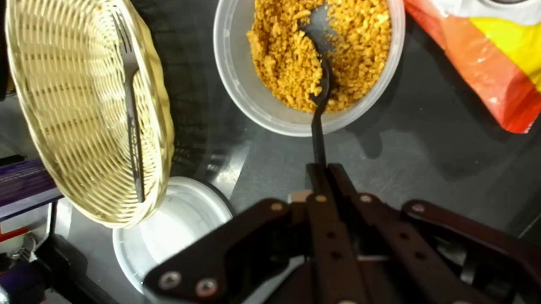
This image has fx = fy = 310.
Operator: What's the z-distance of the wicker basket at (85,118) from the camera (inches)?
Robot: 12.4
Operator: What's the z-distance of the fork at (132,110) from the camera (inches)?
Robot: 10.8
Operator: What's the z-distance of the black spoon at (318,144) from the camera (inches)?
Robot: 7.0
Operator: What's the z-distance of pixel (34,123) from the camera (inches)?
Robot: 11.5
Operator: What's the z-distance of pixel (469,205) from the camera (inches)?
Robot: 8.2
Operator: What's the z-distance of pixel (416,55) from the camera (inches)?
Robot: 7.9
